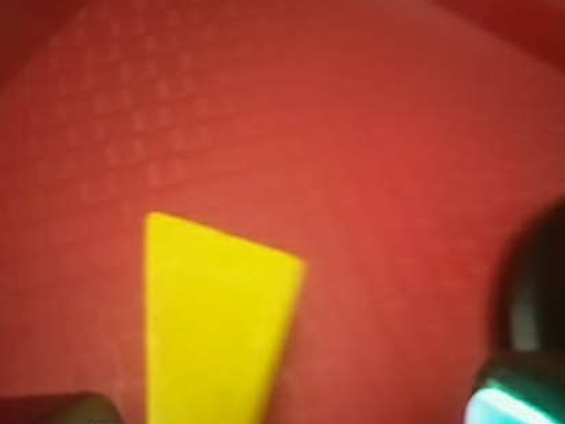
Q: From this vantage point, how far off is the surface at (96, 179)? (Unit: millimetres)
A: 111 mm
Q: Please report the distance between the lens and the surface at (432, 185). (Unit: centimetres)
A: 12.0 cm
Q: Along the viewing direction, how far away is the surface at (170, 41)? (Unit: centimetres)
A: 13.0 cm
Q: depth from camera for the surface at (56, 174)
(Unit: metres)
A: 0.110 m
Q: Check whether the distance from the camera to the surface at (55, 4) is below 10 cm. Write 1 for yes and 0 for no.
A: 0
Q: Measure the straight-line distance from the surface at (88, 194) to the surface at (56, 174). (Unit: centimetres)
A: 0.9 cm
